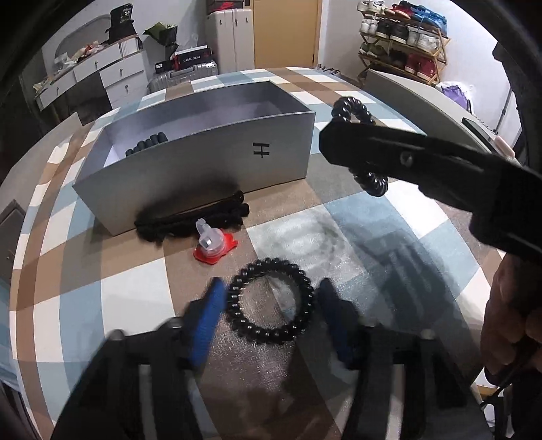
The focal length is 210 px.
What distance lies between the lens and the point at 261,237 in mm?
144

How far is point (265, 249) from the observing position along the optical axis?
0.139 m

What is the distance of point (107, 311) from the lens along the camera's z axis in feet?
0.355

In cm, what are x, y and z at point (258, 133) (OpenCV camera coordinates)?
(-0.9, -6.4, 12.5)

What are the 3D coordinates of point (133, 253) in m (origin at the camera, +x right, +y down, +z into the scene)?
(-0.106, 0.017, 0.135)

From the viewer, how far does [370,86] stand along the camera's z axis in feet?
1.217

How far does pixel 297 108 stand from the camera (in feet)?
0.476

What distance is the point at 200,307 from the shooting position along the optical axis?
0.089 metres

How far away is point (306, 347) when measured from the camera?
0.342 feet

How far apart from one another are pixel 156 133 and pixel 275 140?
0.438ft

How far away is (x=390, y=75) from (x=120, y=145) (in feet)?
1.915

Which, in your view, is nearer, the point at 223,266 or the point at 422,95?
the point at 223,266

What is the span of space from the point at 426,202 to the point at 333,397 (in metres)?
0.193

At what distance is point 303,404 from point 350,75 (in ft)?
7.570

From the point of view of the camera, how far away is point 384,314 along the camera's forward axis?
0.369 ft

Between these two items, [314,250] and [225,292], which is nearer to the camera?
[225,292]

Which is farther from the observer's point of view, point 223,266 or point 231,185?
point 231,185

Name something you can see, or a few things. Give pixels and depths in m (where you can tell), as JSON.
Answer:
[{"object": "black clip", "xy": [192, 221]}, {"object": "table", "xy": [390, 243], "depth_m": 0.142}, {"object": "red clip", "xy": [214, 249], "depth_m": 0.127}]
